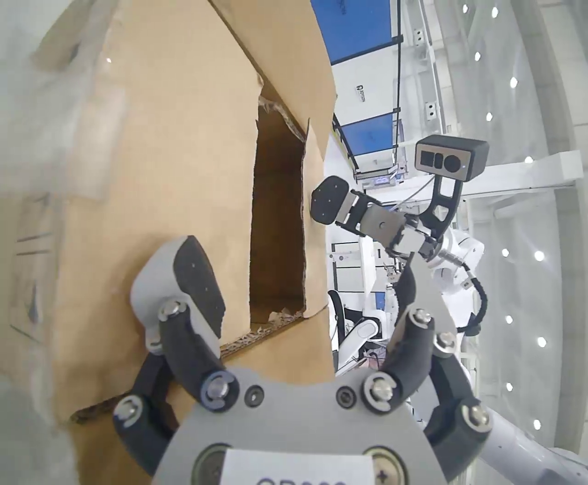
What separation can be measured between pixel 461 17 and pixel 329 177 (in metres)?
9.52

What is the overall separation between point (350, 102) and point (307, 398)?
391.8 centimetres

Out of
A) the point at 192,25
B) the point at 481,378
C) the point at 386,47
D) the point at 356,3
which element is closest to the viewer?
the point at 192,25

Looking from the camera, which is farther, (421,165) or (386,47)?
(386,47)

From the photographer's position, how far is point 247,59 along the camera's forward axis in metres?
0.18

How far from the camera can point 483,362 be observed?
651.1 cm

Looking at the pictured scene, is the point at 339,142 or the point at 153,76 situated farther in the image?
the point at 339,142

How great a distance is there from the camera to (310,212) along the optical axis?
0.899 feet

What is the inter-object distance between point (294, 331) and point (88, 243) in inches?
7.36

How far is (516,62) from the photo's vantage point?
5.08 metres

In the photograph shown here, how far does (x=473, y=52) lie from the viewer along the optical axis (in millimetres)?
6039

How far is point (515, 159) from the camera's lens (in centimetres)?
584.1

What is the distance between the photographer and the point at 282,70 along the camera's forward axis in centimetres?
22.2

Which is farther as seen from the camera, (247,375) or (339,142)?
(339,142)

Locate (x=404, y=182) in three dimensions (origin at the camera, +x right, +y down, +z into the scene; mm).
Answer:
(3235, -1848, 6685)

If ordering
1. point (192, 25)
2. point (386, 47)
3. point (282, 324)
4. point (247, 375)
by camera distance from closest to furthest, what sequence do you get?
1. point (247, 375)
2. point (192, 25)
3. point (282, 324)
4. point (386, 47)

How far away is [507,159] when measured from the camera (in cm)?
603.9

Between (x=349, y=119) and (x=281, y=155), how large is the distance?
156.10 inches

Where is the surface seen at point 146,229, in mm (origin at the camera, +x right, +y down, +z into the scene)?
(-74, -6, 103)

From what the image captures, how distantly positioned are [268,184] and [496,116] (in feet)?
29.46

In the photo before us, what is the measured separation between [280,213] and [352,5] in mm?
2644

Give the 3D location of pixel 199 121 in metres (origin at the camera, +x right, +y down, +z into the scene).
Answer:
(-0.062, -0.075, 0.133)

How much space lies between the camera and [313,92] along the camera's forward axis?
0.943ft
